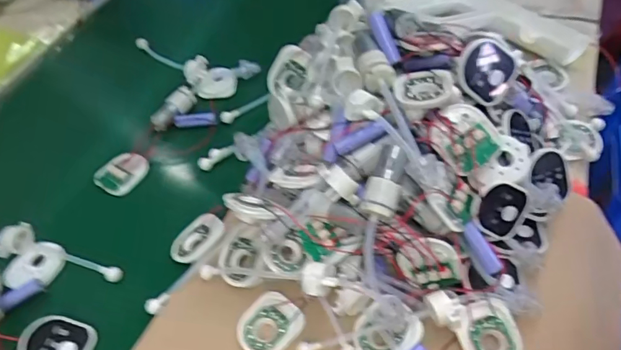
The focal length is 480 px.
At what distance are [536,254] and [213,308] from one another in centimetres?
30.6

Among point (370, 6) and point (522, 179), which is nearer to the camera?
point (522, 179)

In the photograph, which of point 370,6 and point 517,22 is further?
point 370,6

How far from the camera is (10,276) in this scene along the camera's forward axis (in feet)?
1.620

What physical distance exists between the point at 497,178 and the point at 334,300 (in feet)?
0.586

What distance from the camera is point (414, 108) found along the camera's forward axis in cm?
39.0

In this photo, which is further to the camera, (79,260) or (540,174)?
(79,260)

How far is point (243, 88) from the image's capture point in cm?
65.4

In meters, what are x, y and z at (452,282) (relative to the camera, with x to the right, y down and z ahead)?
(0.125, 0.094, 0.424)

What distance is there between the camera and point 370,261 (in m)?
0.420

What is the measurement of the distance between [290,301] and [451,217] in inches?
6.61

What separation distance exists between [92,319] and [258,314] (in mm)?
166

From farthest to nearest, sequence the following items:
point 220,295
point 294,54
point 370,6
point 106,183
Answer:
point 370,6, point 106,183, point 294,54, point 220,295

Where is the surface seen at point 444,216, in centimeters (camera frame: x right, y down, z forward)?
(11.0, 3.4, 39.6)

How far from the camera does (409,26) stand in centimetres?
43.2

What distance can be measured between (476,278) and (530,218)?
0.279 feet

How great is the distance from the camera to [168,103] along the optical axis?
613mm

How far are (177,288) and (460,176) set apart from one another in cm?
28.0

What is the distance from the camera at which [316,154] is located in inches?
18.16

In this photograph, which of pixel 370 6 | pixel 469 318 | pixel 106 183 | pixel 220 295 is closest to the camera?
pixel 469 318

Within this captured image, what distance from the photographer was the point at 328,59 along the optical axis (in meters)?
0.464

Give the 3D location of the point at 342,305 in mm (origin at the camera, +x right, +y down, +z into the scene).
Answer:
(29, 117, 433)

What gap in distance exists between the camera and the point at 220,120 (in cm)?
61.6
